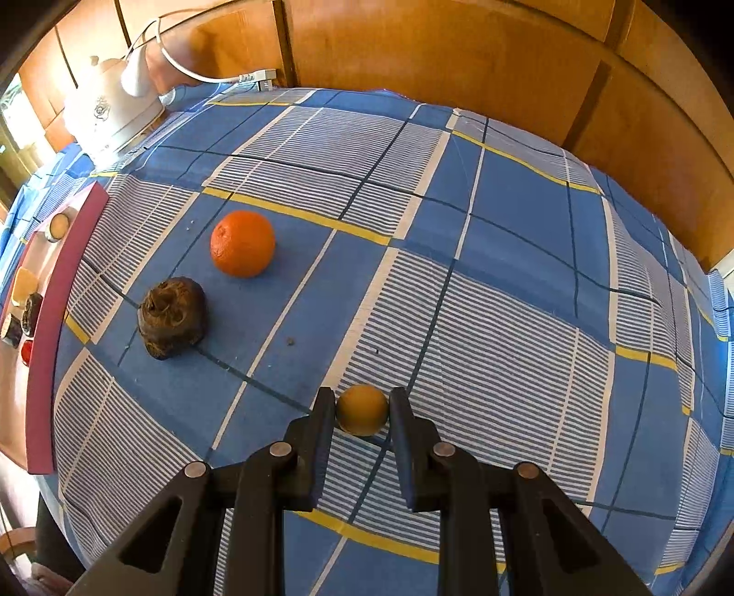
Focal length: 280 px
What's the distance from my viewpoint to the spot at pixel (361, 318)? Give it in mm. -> Its depth is about 149 mm.
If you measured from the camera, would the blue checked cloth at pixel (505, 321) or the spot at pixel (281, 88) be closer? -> It's the blue checked cloth at pixel (505, 321).
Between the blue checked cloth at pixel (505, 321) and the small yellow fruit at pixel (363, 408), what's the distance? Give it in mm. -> It's about 95 mm.
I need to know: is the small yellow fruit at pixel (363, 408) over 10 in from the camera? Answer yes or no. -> no
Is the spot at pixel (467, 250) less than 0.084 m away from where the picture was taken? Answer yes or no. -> no
